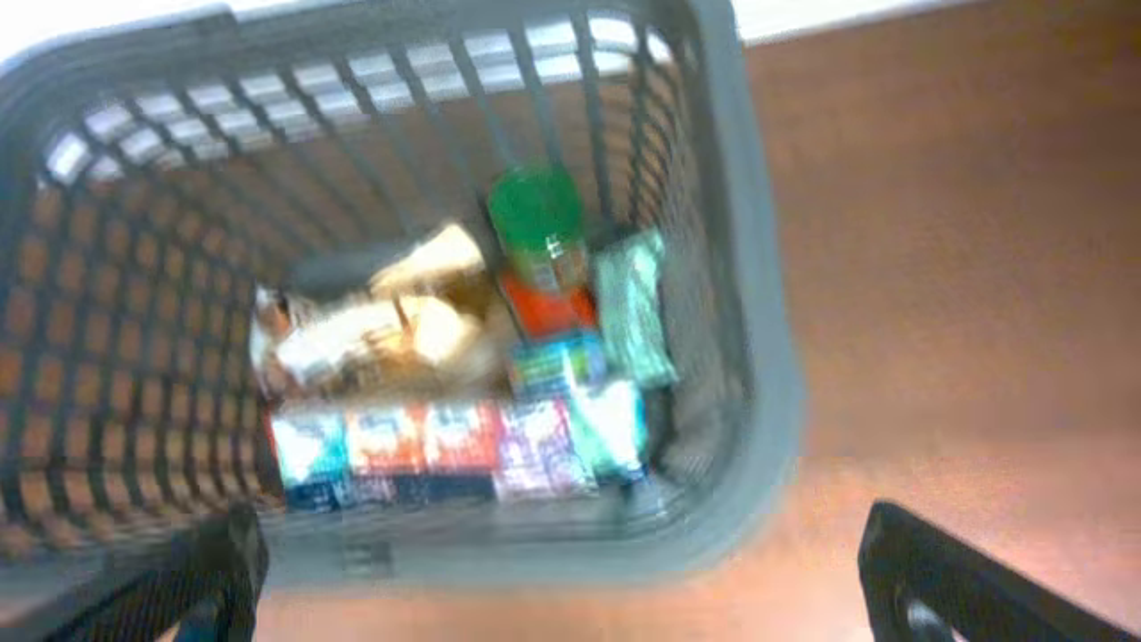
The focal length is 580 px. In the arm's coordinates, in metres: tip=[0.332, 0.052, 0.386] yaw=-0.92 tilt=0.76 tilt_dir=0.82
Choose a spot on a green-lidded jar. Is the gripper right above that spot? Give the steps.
Green-lidded jar: pixel (532, 202)
Where the gripper would land: (620, 519)
Error right in the picture ≈ -0.071 m
Error up in the picture ≈ 0.222 m
Picture right, in the arm's axes = (cos(yaw), sin(yaw)) = (cos(-0.92), sin(-0.92)) = (0.606, -0.796)
Picture up, in the arm's axes = (-sin(yaw), cos(yaw)) = (0.796, 0.606)
Move = error right × picture right + error up × picture up = -0.071 × (0.606, -0.796) + 0.222 × (0.796, 0.606) = (0.134, 0.191) m
Target = tip + move = (0.332, 0.052) + (0.134, 0.191) = (0.466, 0.243) m
Distance to move = √(0.134² + 0.191²) = 0.233 m
Lined up (within 0.02 m)? 0.233 ≥ 0.02, so no
